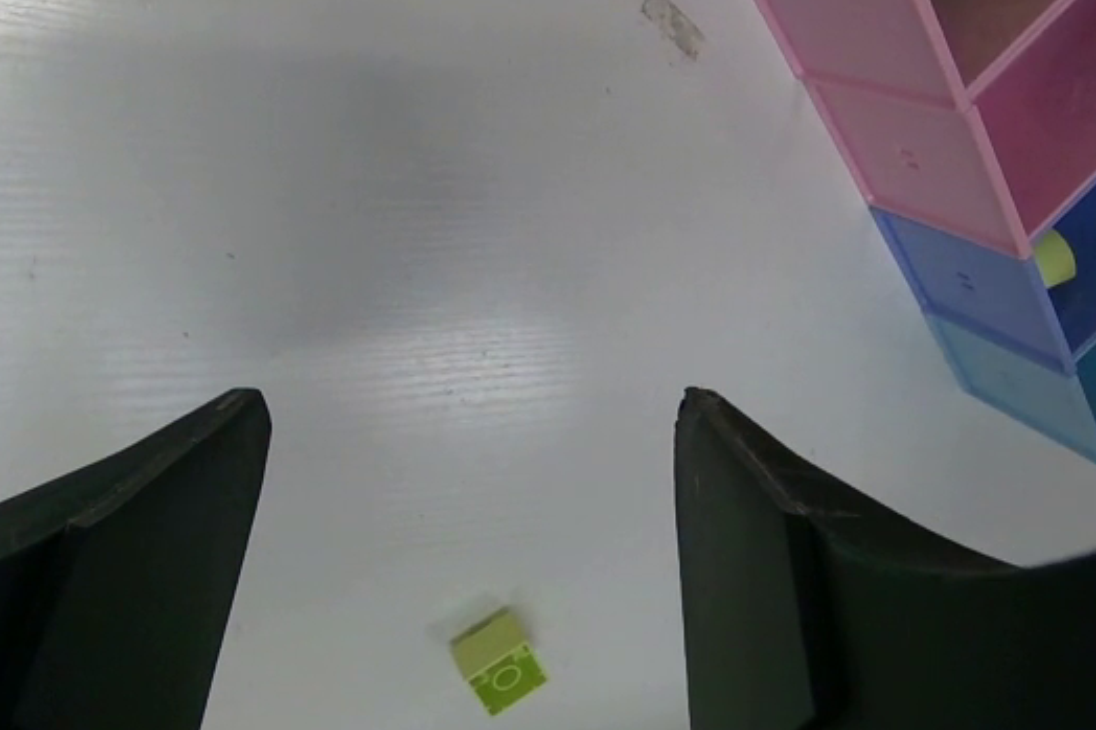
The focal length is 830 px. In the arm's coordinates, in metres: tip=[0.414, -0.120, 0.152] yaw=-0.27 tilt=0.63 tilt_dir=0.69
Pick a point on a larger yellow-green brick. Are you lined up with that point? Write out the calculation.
Larger yellow-green brick: at (496, 659)
Where the gripper would land, going straight down: (296, 229)
Offset right in the picture ≈ 0.069 m
Offset up in the picture ≈ -0.193 m
Picture right, in the arm's axes = (cos(yaw), sin(yaw)) = (cos(-0.27), sin(-0.27)) = (0.964, -0.267)
Picture up, in the arm's axes = (-sin(yaw), cos(yaw)) = (0.267, 0.964)
Move = offset right × picture right + offset up × picture up = 0.069 × (0.964, -0.267) + (-0.193) × (0.267, 0.964) = (0.015, -0.204) m
Goal = tip + move = (0.414, -0.120) + (0.015, -0.204) = (0.429, -0.324) m
Length of the move = √(0.015² + (-0.204)²) = 0.205 m
Lined up (within 0.02 m)? 0.205 ≥ 0.02, so no
